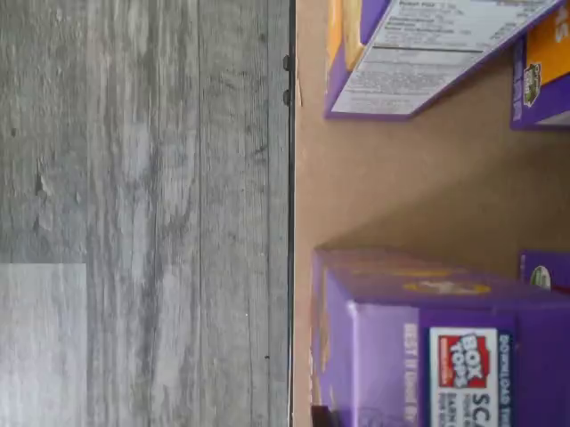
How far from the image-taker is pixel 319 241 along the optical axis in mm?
304

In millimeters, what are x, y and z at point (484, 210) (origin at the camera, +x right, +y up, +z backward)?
(108, 7, -304)

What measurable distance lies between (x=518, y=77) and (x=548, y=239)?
0.300 feet

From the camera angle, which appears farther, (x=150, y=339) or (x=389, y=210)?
(x=150, y=339)

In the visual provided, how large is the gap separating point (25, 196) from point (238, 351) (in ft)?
0.58

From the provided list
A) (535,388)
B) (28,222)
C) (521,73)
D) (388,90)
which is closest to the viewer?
(535,388)

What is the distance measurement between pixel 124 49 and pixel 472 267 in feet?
0.87

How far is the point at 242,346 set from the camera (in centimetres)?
37.2

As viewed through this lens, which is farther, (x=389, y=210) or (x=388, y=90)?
(x=389, y=210)

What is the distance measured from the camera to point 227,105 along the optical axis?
1.211ft

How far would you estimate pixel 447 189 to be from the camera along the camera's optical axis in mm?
304

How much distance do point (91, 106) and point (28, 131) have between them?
4.5 cm

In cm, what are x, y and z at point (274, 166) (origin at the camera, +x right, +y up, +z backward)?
(-1.2, 3.9, -37.1)

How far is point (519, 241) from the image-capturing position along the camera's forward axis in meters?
0.30

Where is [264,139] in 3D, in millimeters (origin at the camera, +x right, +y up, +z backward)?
(-20, 58, -371)

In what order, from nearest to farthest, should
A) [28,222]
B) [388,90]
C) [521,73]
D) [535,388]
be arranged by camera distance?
[535,388] < [388,90] < [521,73] < [28,222]

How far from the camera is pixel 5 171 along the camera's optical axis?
1.191 ft

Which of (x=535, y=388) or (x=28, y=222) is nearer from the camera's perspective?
(x=535, y=388)

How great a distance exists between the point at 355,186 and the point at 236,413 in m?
0.18

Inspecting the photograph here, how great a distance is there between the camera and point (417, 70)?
0.658ft

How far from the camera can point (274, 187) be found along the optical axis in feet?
1.22

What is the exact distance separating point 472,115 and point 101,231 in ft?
0.81

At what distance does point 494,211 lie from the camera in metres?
0.30
